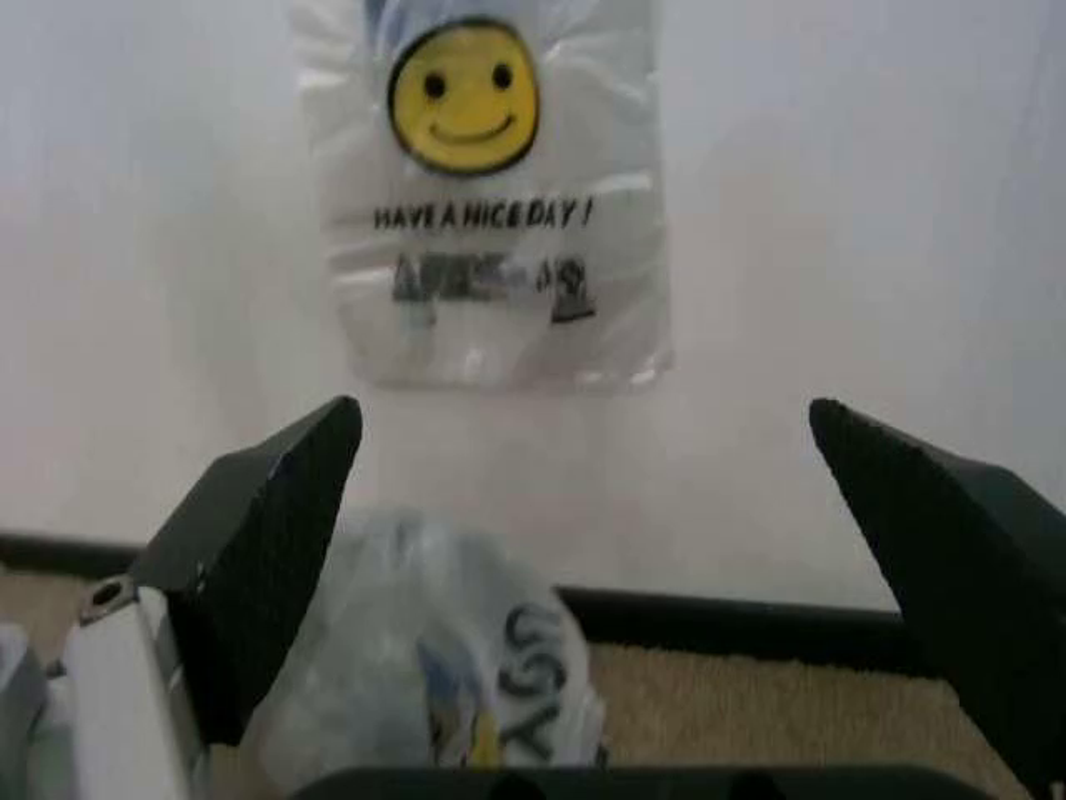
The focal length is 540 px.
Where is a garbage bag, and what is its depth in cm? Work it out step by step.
Position in the image: (493, 219)
Opposite edges: (318, 203), (662, 186)
Size in the image = √((662 − 318)² + (203 − 186)²) = 344 px
True size ≈ 29.9 cm
Distance = focal length × true size / size in the image = 540 × 29.9 / 344 = 46.9 cm
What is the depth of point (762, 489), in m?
0.476
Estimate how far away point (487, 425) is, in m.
0.522
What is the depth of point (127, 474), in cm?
67.2
